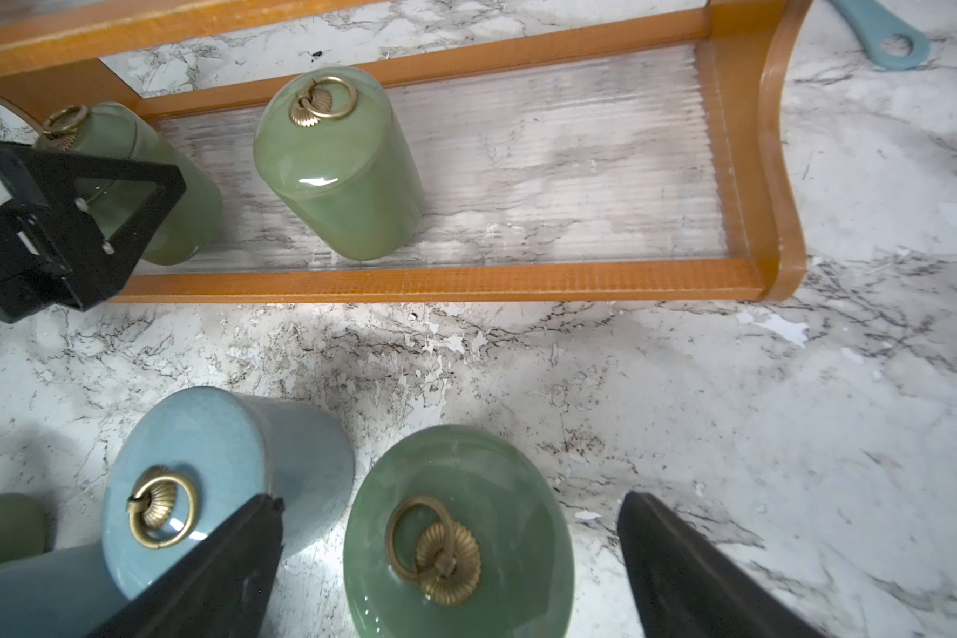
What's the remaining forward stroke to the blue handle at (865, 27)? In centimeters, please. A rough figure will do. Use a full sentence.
Moving straight along its axis, the tool tip reaches the level of the blue handle at (865, 27) after 22 centimeters.

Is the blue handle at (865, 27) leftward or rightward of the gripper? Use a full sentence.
The blue handle at (865, 27) lies to the gripper's right.

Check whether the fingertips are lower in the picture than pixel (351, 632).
No.

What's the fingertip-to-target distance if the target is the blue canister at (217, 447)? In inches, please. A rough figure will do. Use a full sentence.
The separation between the fingertips and the blue canister at (217, 447) measures 4 inches.

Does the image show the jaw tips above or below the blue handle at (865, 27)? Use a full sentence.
The jaw tips appear below the blue handle at (865, 27) in the image.

